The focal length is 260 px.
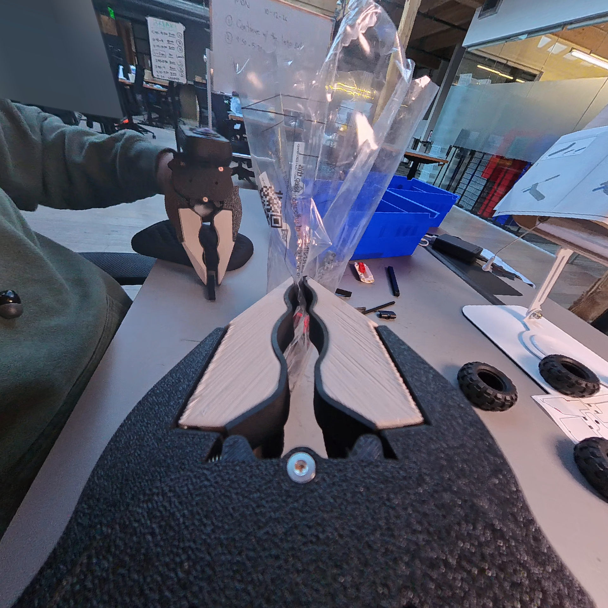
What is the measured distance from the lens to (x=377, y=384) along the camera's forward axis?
0.074 metres

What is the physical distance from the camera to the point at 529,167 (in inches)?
154.24

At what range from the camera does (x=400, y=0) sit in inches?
186.30

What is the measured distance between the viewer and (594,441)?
23.6cm

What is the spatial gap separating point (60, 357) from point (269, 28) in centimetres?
264.7

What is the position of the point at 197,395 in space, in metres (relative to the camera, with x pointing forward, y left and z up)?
(0.071, 0.030, -0.025)

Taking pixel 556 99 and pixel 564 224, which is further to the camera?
pixel 556 99

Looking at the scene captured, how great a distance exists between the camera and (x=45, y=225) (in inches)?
67.57

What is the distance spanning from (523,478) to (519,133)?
5.393 m

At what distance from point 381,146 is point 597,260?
1.130 ft

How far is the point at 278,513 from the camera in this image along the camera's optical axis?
0.149ft

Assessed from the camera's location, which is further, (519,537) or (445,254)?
(445,254)

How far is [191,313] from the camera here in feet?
1.020

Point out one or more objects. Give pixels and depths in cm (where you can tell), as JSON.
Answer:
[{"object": "black bar", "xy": [210, 291], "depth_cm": 33.6}, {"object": "clear plastic bag", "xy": [329, 131]}]

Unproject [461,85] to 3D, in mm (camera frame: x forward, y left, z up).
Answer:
(4765, -2937, 4091)

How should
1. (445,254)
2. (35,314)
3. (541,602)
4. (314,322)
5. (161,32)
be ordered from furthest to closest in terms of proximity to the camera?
(161,32) → (445,254) → (35,314) → (314,322) → (541,602)

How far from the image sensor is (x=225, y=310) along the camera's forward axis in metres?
0.327

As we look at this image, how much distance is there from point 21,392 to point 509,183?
5.709 meters
